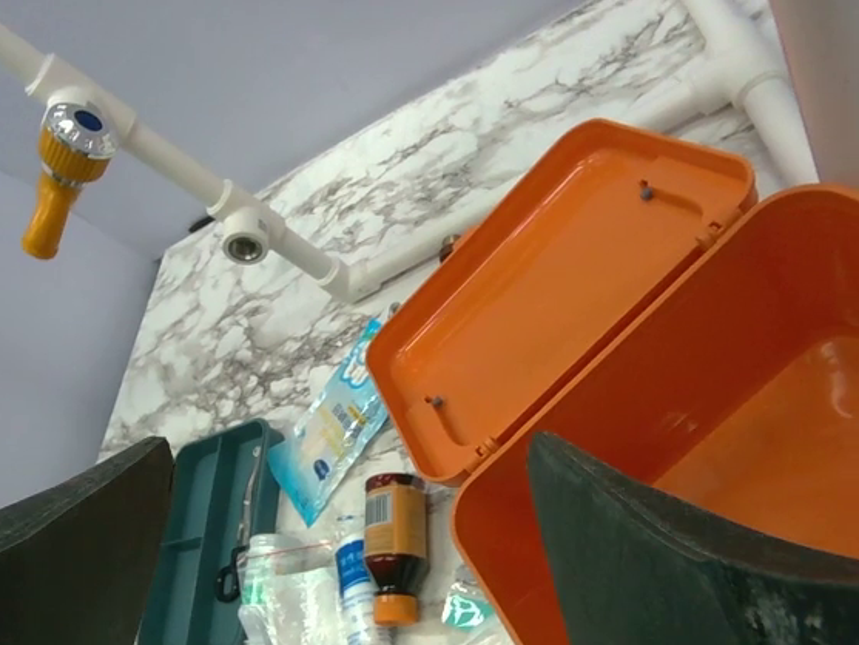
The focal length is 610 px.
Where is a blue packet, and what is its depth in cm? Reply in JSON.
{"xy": [329, 437], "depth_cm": 53.6}
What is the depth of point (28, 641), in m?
0.085
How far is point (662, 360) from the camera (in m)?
0.286
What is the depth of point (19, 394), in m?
0.847
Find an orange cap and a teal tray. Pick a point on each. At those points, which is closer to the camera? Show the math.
Orange cap: at (397, 610), depth ≈ 39.7 cm
Teal tray: at (185, 622), depth ≈ 57.8 cm
Comparison: 39.7 < 57.8
Closer to the camera: orange cap
